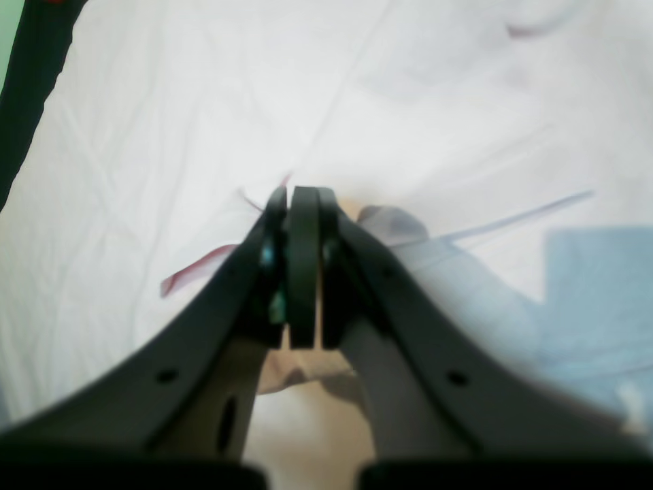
Prompt: For my depth test, please say which of the spot at pixel 13,273 and the spot at pixel 82,316 is the farther object.
Options: the spot at pixel 13,273 | the spot at pixel 82,316
Response: the spot at pixel 13,273

Prompt: Is the spot at pixel 563,360 farther from the camera than the spot at pixel 394,297?
Options: No | Yes
Response: Yes

Prompt: Tell me the distance between the camera and the spot at pixel 255,451.
Options: 0.364 m | 0.201 m
Response: 0.201 m

Prompt: What's the range from the camera to the spot at pixel 579,256?
Options: 0.229 m | 0.122 m | 0.065 m | 0.035 m
Response: 0.122 m

Prompt: Based on this photo, what's the distance between the spot at pixel 255,451 and the spot at pixel 579,256?
Options: 0.180 m | 0.097 m | 0.052 m | 0.335 m
Response: 0.180 m

Prompt: Determine whether the spot at pixel 424,401 is positioned at a distance of less than 0.1 m from the camera.
Options: Yes | No
Response: Yes

